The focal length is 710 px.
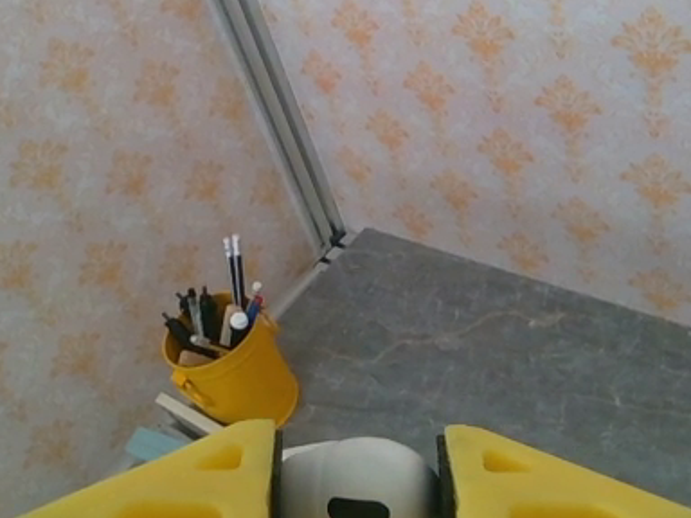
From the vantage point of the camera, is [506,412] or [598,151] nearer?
[598,151]

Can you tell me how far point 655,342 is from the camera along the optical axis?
2.096ft

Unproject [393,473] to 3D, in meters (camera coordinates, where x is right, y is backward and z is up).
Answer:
(0.006, -0.091, -0.027)

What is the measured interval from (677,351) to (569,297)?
0.117 m

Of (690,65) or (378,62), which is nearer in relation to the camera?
(690,65)

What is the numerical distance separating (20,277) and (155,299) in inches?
6.07

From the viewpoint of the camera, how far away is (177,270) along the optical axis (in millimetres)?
792

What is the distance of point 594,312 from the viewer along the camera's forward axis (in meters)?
0.686

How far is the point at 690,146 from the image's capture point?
1.695ft

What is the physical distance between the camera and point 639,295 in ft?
2.156

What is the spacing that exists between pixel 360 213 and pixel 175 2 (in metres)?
0.336

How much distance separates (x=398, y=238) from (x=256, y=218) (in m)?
0.174

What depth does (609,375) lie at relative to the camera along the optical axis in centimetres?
63.1

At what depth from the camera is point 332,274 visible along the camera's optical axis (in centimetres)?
84.5

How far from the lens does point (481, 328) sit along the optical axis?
0.714 meters

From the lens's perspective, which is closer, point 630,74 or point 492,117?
point 630,74

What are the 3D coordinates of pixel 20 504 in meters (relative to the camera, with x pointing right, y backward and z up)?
(-0.322, -0.728, -0.242)

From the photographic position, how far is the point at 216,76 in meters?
0.759

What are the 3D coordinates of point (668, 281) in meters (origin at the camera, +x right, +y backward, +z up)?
(0.289, -0.623, -0.020)

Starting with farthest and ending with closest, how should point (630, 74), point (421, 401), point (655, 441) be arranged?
point (421, 401) → point (655, 441) → point (630, 74)

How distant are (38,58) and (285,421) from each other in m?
0.407

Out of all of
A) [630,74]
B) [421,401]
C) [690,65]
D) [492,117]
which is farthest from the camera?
[421,401]

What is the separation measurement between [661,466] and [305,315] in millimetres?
397
